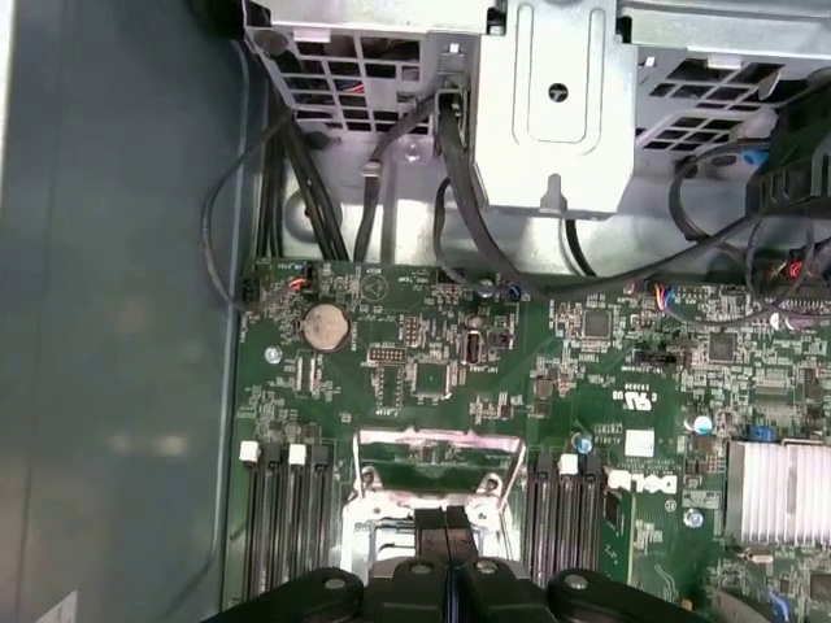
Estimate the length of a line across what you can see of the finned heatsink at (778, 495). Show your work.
Real size ≈ 4.3 cm
Edge pixels: (777, 542), (780, 445)
Size in pixels = √((780 - 777)² + (542 - 445)²) = 97 px
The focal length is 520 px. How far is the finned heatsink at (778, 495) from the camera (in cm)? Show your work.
Depth = focal length · real size / size in pixels = 520 · 4.3 / 97 = 23.1 cm
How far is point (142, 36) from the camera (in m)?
0.144
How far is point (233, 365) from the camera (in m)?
0.231
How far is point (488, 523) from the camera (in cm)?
22.3
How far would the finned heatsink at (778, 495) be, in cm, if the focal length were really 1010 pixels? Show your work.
Depth = focal length · real size / size in pixels = 1010 · 4.3 / 97 = 44.8 cm
